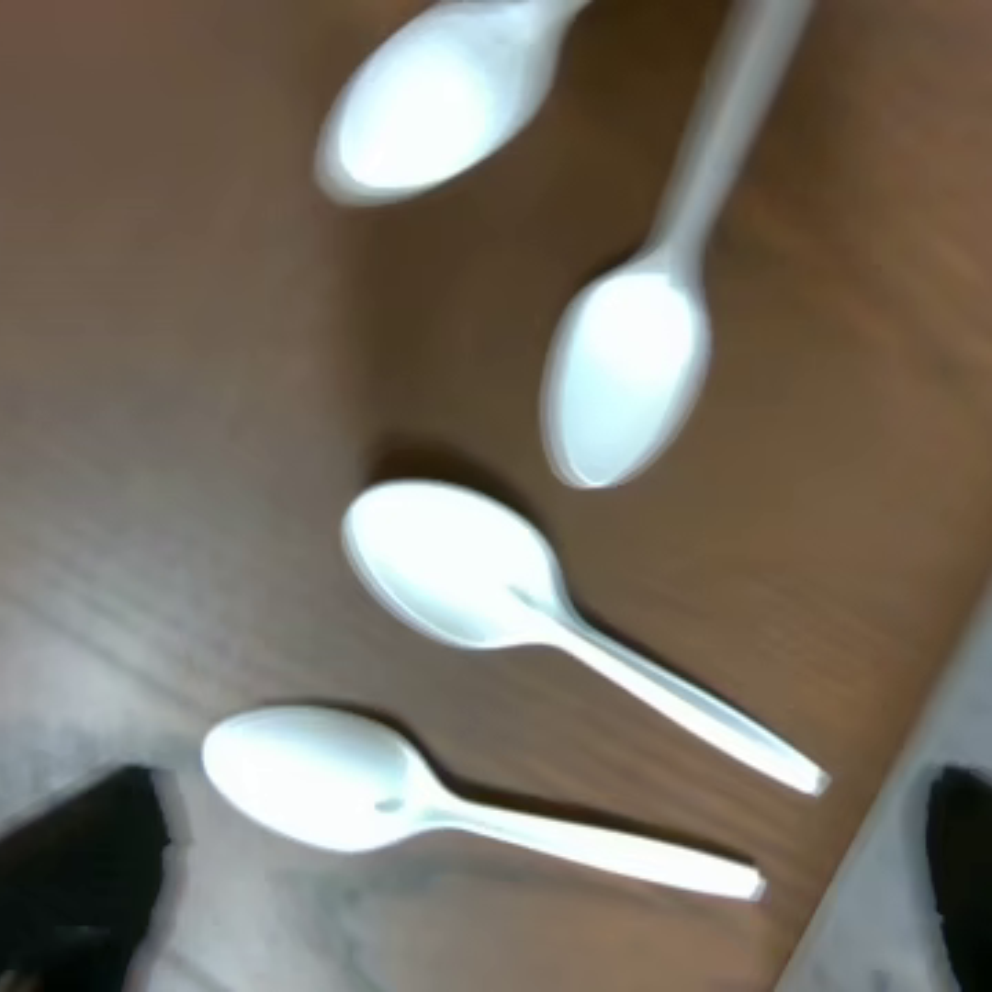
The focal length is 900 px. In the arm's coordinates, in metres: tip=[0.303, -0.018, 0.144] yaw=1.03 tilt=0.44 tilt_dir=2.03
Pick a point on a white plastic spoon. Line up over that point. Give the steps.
White plastic spoon: pixel (453, 560)
Where the gripper would land: (396, 577)
Gap right in the image ≈ 0.015 m
Gap up in the image ≈ 0.004 m
Image right, in the arm's axes = (cos(yaw), sin(yaw)) = (cos(1.03), sin(1.03)) = (0.515, 0.857)
Image up, in the arm's axes = (-sin(yaw), cos(yaw)) = (-0.857, 0.515)
Move = gap right × image right + gap up × image up = 0.015 × (0.515, 0.857) + 0.004 × (-0.857, 0.515) = (0.004, 0.015) m
New position = tip + move = (0.303, -0.018) + (0.004, 0.015) = (0.307, -0.003) m
Distance to move = √(0.004² + 0.015²) = 0.016 m
Lined up to begin with (within 0.02 m)? 0.016 < 0.02, so yes
